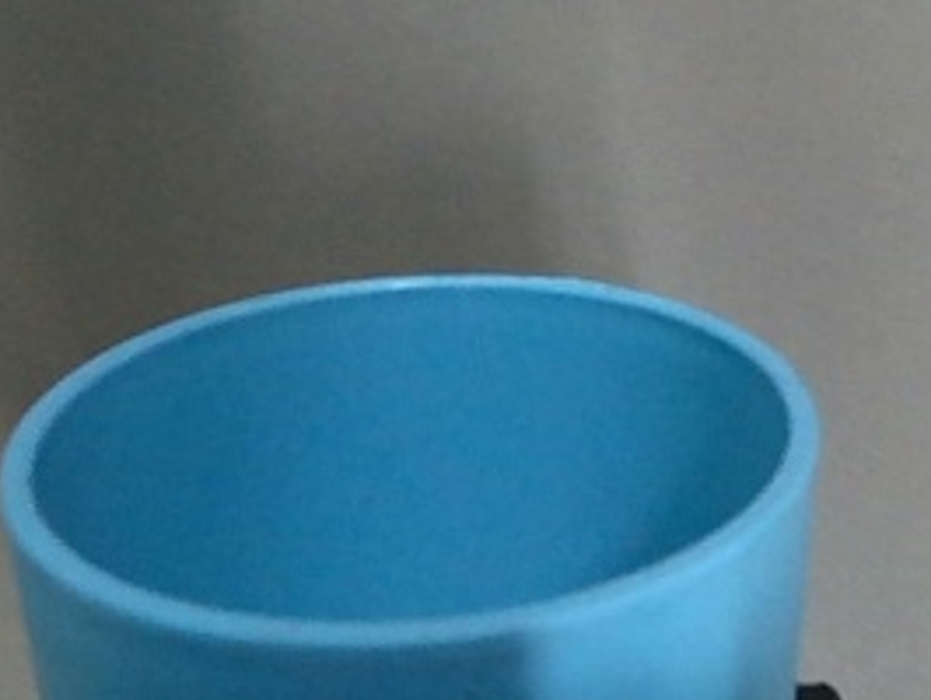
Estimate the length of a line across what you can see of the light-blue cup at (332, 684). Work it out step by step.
Physical size ≈ 6.8 cm
Edge pixels: (40, 684), (792, 684)
Size in pixels = 792 - 40 = 752 px
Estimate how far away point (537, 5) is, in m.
0.212
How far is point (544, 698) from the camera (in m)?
0.106
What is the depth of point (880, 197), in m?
0.218
